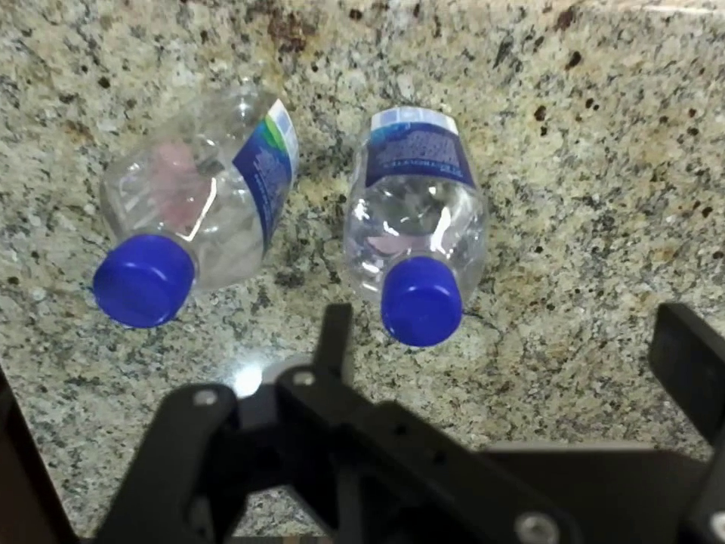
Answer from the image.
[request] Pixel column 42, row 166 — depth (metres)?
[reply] 0.369 metres
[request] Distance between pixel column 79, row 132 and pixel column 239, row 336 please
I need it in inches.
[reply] 6.9 inches
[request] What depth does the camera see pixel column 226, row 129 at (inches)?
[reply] 10.1 inches
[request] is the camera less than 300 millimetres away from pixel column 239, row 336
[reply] Nope
